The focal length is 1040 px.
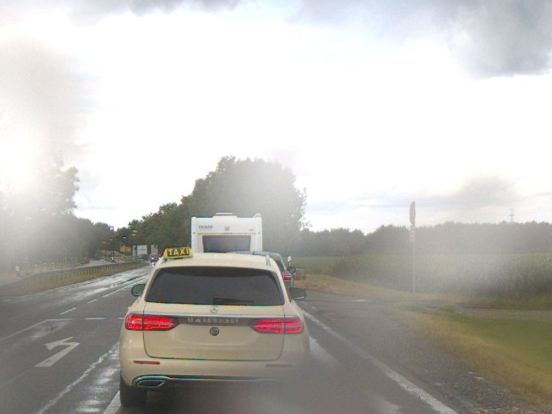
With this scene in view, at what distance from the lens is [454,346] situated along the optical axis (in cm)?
1805

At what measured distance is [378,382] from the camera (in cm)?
1228

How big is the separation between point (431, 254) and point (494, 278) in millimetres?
17447

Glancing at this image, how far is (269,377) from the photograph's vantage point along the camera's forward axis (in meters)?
9.03

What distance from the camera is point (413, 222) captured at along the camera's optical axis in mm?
29325

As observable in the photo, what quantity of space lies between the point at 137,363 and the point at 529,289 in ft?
106

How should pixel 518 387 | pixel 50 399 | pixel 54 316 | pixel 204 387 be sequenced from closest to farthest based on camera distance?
pixel 204 387
pixel 50 399
pixel 518 387
pixel 54 316

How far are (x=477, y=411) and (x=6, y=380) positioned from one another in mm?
5546

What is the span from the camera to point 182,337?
9085 mm

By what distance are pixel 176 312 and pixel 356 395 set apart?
9.63ft

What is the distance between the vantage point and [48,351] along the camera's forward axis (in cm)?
1600

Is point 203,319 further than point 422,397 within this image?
No

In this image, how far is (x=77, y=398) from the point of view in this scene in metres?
10.5

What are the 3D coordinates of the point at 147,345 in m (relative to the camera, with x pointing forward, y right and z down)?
(9.08, -1.13, 1.17)

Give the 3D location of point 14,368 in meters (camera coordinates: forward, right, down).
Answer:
(13.57, -3.48, 2.04)

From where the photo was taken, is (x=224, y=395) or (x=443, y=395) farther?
(x=443, y=395)

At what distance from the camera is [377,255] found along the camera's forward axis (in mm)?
75339

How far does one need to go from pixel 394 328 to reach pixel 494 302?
16.6 m

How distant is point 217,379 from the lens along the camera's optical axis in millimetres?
8972

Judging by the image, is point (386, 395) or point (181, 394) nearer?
point (181, 394)

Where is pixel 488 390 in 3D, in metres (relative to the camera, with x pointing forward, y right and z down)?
(12.20, 2.49, 2.05)

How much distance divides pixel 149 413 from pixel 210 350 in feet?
2.73

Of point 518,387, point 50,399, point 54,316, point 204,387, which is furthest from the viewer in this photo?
point 54,316
